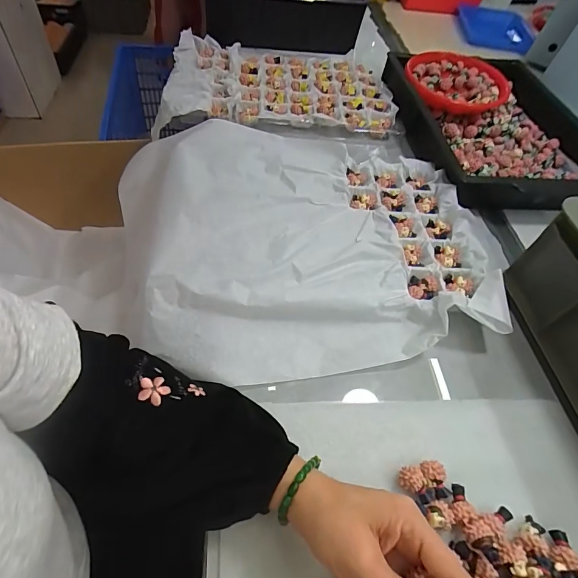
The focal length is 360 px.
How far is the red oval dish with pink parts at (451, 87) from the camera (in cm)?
67.4
